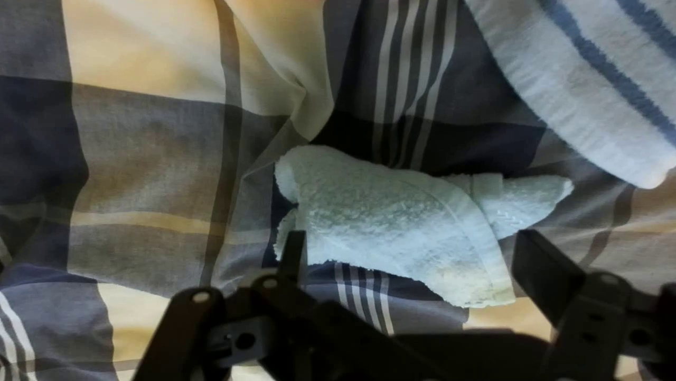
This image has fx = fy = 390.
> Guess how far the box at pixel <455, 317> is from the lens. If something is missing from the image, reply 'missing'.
missing
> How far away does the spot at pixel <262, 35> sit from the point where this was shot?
Depth: 175 mm.
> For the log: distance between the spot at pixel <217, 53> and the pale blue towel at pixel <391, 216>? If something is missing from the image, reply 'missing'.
Around 115 mm, point to point.
